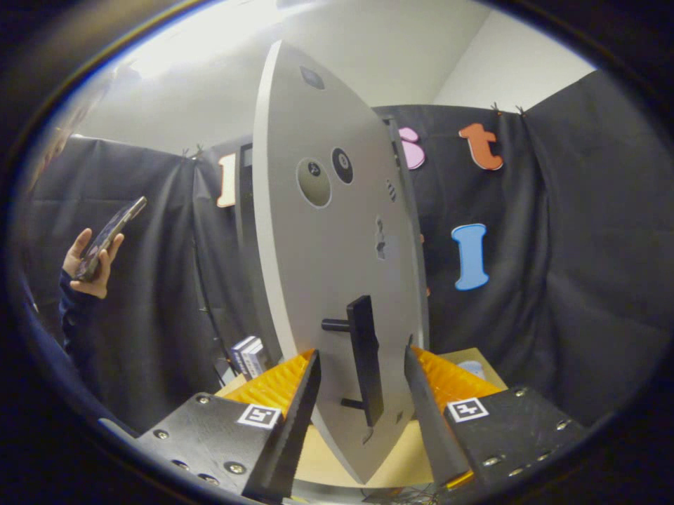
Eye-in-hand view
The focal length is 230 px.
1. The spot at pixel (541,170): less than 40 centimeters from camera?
no
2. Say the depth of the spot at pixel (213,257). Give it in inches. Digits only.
41.0
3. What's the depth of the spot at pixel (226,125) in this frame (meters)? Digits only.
1.181
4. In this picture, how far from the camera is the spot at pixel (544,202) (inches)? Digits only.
29.2
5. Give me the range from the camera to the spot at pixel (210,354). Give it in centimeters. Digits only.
106.1
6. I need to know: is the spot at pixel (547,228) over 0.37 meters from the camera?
yes
